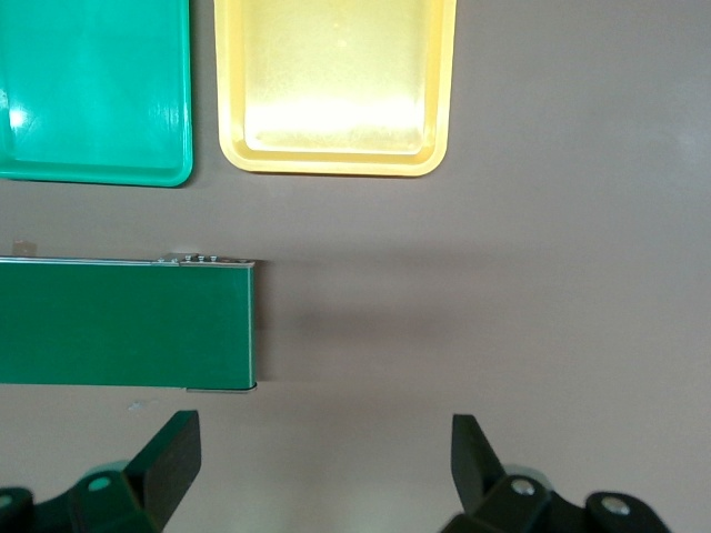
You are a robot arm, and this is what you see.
fingertips—the yellow tray @ [334, 86] distance?
Estimated at 44.4 centimetres.
